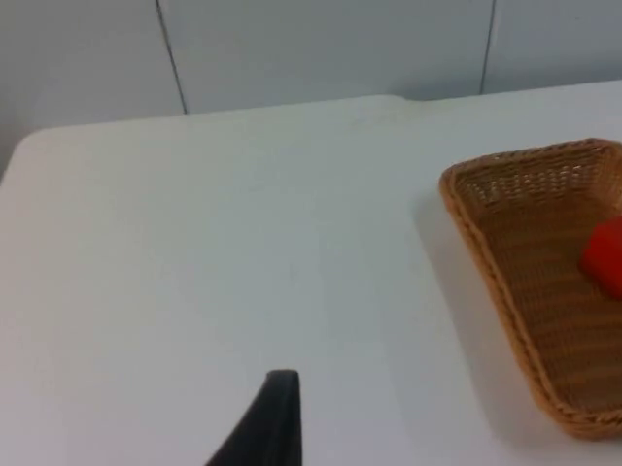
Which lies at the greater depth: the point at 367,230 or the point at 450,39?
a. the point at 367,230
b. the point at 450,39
b

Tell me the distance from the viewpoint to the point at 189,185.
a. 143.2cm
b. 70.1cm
b

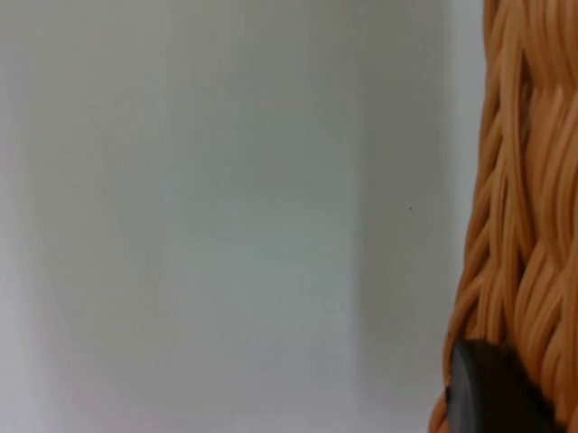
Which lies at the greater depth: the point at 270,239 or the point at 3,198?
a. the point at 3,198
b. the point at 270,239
b

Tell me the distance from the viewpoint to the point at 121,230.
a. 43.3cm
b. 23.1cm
b

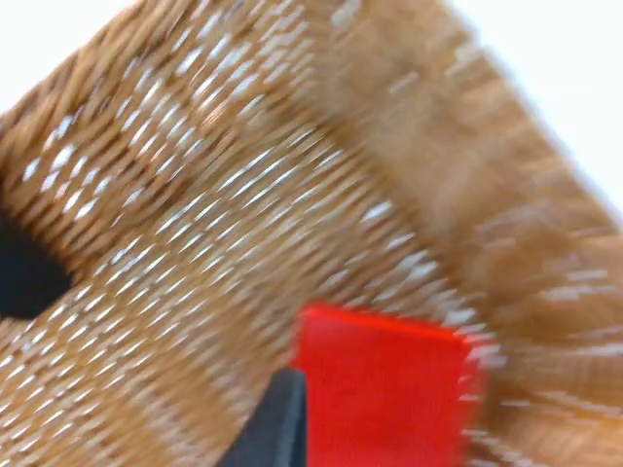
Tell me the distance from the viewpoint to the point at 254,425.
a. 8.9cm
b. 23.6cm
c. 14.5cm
a

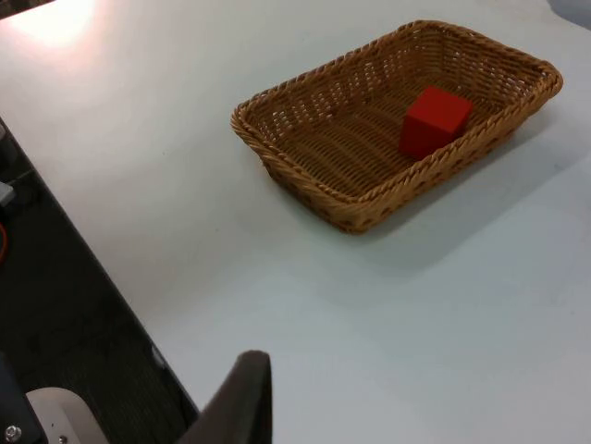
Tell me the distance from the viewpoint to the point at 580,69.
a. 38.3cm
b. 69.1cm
b

